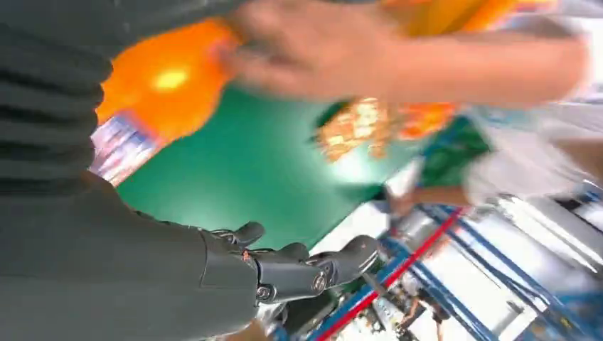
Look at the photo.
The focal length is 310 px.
(1) The orange bottle at pixel x=167, y=79 or the surface at x=282, y=314: which one is nearer the camera?
A) the surface at x=282, y=314 B) the orange bottle at pixel x=167, y=79
Solution: B
(2) How far into the scene is the surface at x=125, y=147, counting from the camera?
A) 87.4cm B) 22.3cm C) 44.1cm
Solution: B
(3) Quick check: how far is the surface at x=125, y=147 from the orange bottle at pixel x=167, y=79?
A) 18.2cm B) 6.0cm C) 10.4cm D) 3.4cm
Solution: B
(4) Tell me whether the surface at x=140, y=81 is closer to the camera than the surface at x=394, y=132.
A) Yes B) No
Solution: A
(5) What's the camera's distance to the surface at x=173, y=96?
A) 11.6cm B) 21.9cm
Solution: B
(6) In this picture, how far from the camera is the surface at x=157, y=84?
A) 20.8cm B) 38.1cm
Solution: A
(7) What's the depth to the surface at x=133, y=126?
A) 30.4cm B) 15.4cm C) 21.6cm D) 42.7cm
Solution: C
(8) What's the as-the-crow-flies distance from the surface at x=282, y=314 to the surface at x=157, y=84?
A) 103.5cm B) 1039.7cm C) 481.8cm D) 223.3cm
Solution: A
